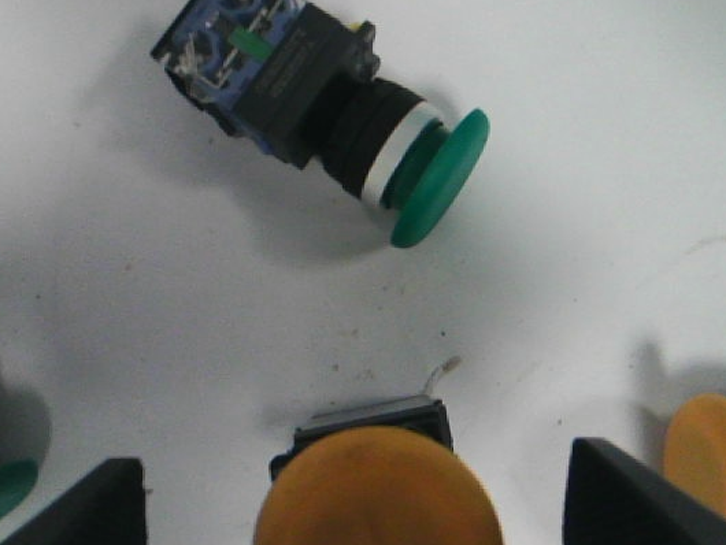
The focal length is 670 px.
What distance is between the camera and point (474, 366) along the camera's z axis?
184mm

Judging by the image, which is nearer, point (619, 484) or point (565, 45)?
point (619, 484)

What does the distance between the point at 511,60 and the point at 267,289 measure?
0.093 m

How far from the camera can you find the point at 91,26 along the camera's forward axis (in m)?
0.193

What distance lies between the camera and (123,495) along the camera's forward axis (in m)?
0.093

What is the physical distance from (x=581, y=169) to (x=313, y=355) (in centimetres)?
9.0

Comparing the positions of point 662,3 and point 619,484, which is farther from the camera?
point 662,3

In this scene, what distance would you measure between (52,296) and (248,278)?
55 millimetres

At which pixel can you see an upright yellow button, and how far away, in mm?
(376, 530), 102 mm

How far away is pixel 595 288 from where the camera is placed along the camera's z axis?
18.3 cm

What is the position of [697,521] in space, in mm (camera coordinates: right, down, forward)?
(39, 29, 79)

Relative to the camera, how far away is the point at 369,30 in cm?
16.2

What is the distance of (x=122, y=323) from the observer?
0.190m

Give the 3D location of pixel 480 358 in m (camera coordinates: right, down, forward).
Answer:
(0.032, 0.023, 0.184)

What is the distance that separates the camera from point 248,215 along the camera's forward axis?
0.619 feet

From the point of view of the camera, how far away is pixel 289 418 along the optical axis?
0.186 meters

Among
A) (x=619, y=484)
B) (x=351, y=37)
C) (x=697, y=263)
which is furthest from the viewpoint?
(x=697, y=263)

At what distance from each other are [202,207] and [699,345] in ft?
0.463
